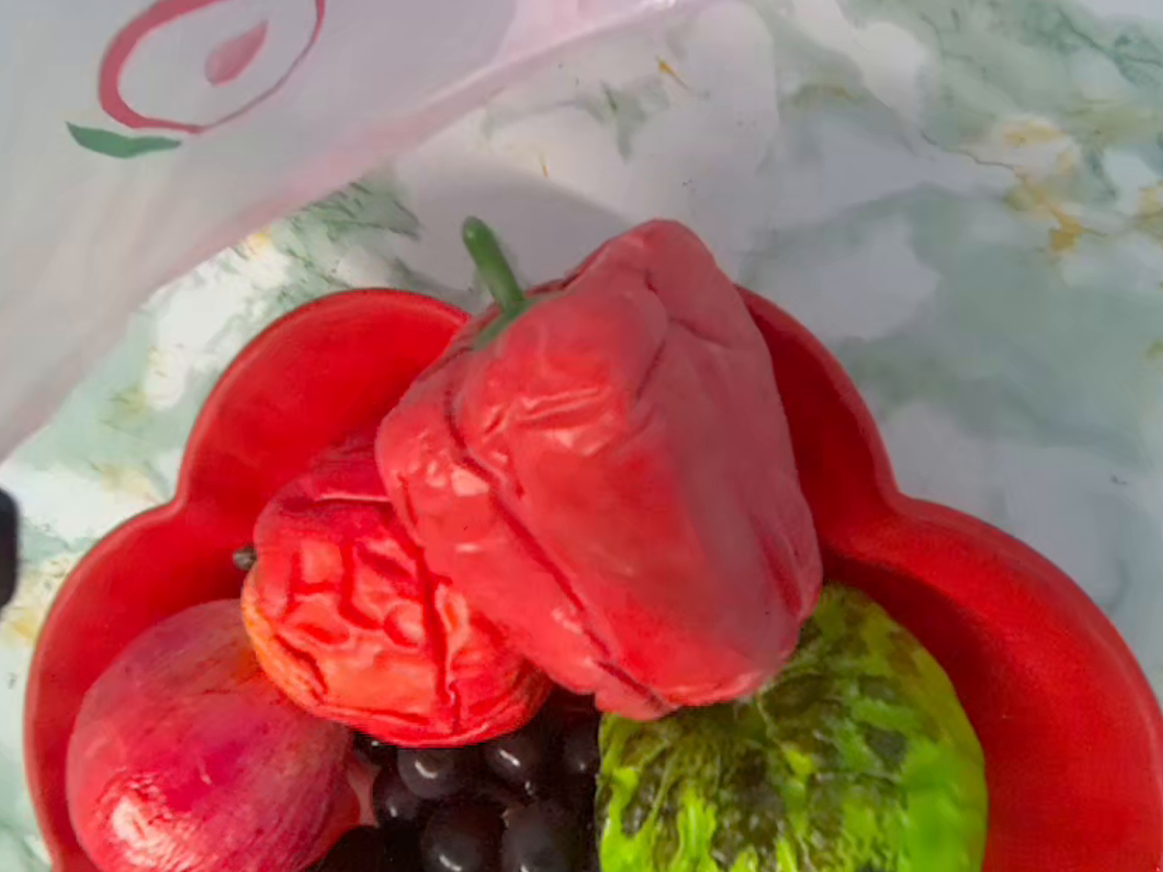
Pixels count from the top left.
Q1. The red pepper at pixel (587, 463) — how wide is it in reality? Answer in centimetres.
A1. about 6.5 cm

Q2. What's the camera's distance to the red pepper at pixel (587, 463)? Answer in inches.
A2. about 5.3 in

